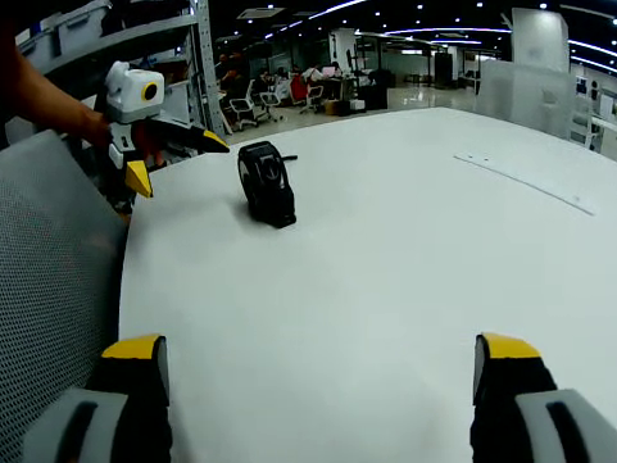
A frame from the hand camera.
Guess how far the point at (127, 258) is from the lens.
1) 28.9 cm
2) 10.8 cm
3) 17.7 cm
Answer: 1) 28.9 cm
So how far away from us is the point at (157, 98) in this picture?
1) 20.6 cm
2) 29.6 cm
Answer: 2) 29.6 cm
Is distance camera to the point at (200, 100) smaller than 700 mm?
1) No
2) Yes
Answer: 1) No
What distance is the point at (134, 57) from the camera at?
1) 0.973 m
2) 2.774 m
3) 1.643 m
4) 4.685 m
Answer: 1) 0.973 m
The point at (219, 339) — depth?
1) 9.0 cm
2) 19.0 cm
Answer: 2) 19.0 cm
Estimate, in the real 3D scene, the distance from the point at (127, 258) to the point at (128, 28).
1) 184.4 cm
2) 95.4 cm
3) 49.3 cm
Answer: 2) 95.4 cm
